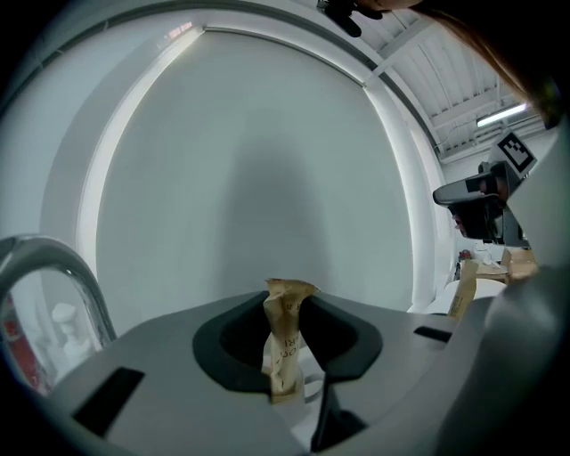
How far is the point at column 381, row 213 from me, looking through this camera? -> 0.665 m
How far is the point at column 374, row 162 from me, looking through this camera? -> 0.709 m
How far is the point at column 381, row 216 from me, looking through this camera? -> 0.659 m
How far is the point at column 378, row 229 from me, looking through this camera? -> 0.632 m
How far is the point at column 370, row 199 from me, looking through this camera? -> 0.629 m
How far is the point at column 288, row 134 from me, looking through this camera? -> 0.467 m
what's the real distance the point at column 288, row 134 to the point at column 378, row 229 -> 0.632 m
What's the range from the camera to the point at column 292, row 161? -> 0.459 m
